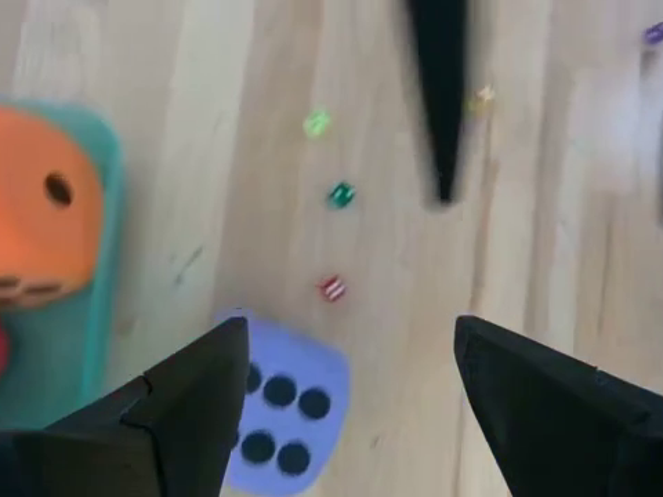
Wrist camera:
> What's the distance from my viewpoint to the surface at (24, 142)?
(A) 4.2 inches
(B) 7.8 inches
B
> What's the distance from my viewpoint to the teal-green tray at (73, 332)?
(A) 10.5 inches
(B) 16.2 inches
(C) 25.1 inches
A
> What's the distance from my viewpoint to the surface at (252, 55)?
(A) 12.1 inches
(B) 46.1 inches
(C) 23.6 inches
A
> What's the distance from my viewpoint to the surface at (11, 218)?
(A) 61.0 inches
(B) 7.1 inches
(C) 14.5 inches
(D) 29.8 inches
B
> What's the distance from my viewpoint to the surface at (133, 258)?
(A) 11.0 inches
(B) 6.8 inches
A
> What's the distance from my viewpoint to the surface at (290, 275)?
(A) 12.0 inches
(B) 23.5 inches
A
